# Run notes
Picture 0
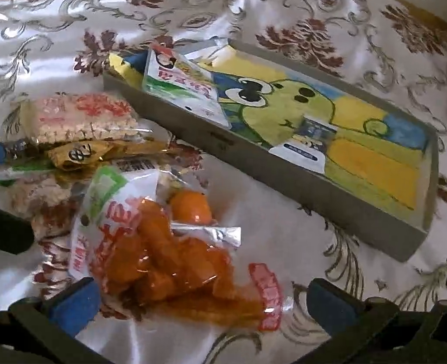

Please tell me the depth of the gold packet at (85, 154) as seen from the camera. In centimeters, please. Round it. Close to 22 cm.
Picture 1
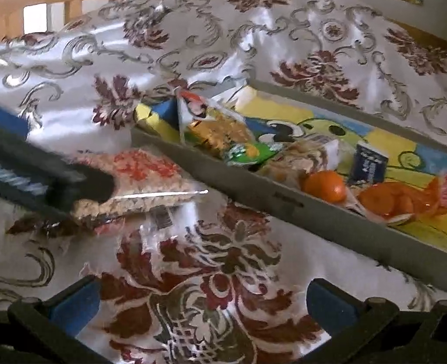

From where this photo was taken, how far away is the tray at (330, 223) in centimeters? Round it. Looks like 23 cm.
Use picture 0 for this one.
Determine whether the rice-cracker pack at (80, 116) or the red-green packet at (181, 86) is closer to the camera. The rice-cracker pack, I think.
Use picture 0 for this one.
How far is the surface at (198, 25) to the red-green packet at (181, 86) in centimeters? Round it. That's roughly 25 cm.
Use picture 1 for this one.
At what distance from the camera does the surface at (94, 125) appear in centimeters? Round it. It's about 32 cm away.
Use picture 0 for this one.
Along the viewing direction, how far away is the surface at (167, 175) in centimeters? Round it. It's roughly 24 cm from the lens.
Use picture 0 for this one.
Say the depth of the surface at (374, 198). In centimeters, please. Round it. It's roughly 28 cm from the lens.
